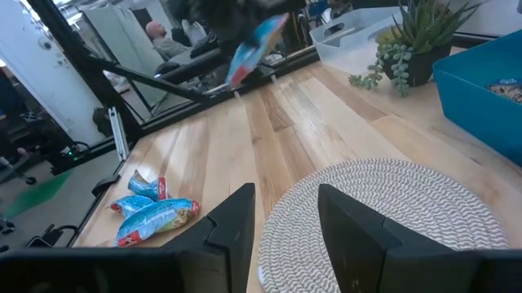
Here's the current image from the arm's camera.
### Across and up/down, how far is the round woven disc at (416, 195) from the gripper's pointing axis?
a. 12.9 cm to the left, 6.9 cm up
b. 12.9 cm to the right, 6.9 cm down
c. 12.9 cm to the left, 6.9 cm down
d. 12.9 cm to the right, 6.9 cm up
b

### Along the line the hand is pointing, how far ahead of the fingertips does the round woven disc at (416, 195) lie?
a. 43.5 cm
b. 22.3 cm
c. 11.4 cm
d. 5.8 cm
c

